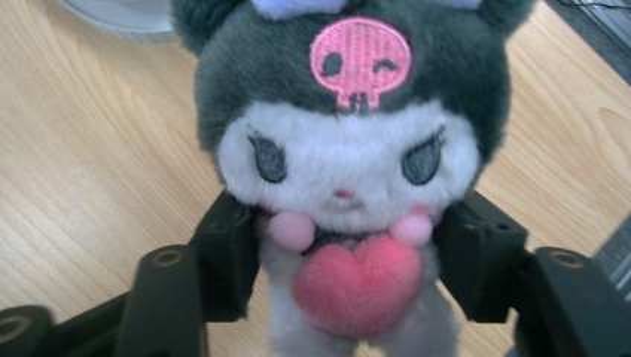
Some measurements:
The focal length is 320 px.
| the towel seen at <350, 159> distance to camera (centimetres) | not in frame |
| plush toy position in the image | <346, 149> |
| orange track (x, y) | orange track not visible |
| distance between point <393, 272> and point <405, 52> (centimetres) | 4.9 |
